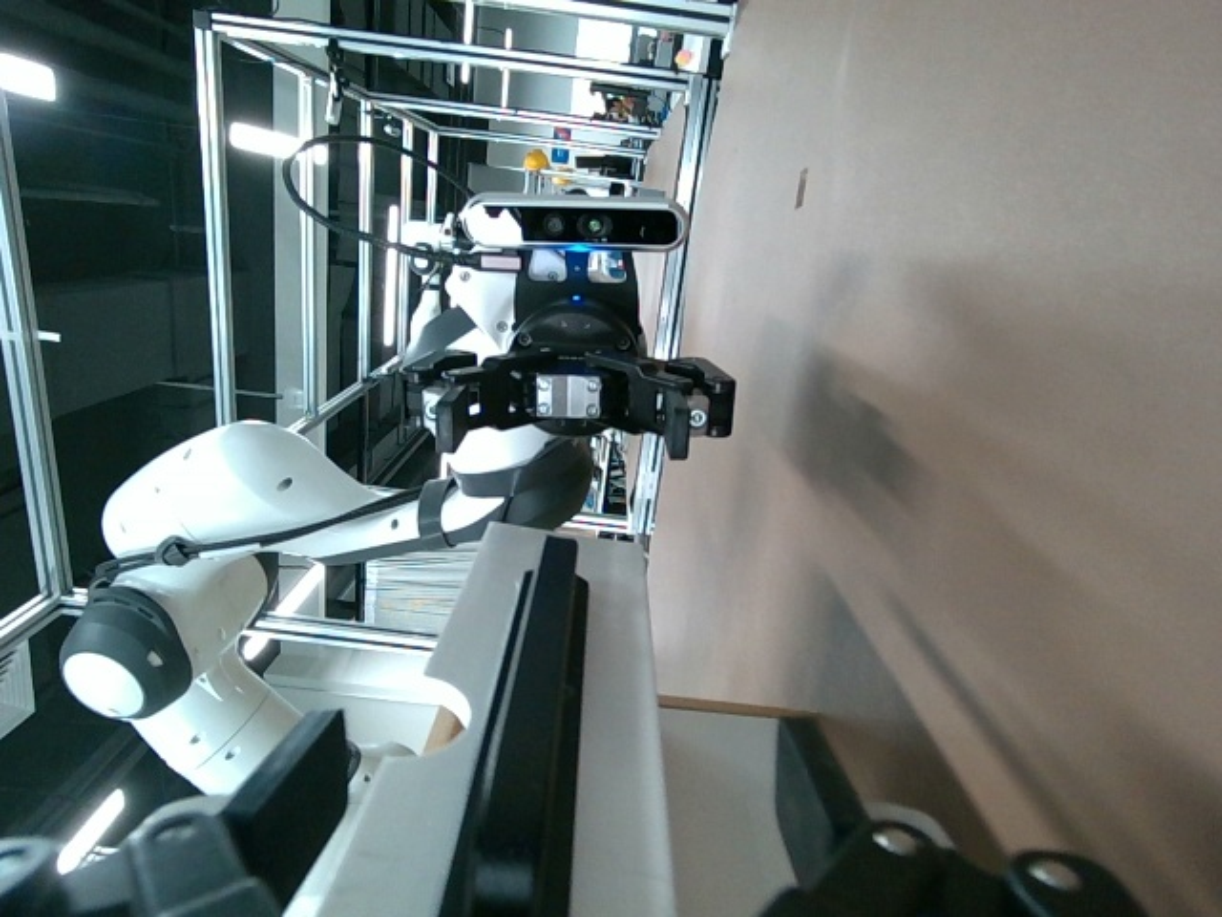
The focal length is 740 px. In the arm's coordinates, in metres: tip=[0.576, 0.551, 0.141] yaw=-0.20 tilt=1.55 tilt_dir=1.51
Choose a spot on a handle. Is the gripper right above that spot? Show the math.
Handle: at (535, 765)
Going straight down, the gripper lands at: (1184, 787)
Error right in the image ≈ -0.020 m
Error up in the image ≈ 0.011 m
Image right, in the arm's axes = (cos(yaw), sin(yaw)) = (cos(-0.20), sin(-0.20)) = (0.980, -0.199)
Image up, in the arm's axes = (-sin(yaw), cos(yaw)) = (0.199, 0.980)
Move = error right × image right + error up × image up = -0.020 × (0.980, -0.199) + 0.011 × (0.199, 0.980) = (-0.017, 0.015) m
Target = tip + move = (0.576, 0.551) + (-0.017, 0.015) = (0.559, 0.566) m
Distance to move = √((-0.017)² + 0.015²) = 0.023 m
Lined up (within 0.02 m)? 0.023 ≥ 0.02, so no
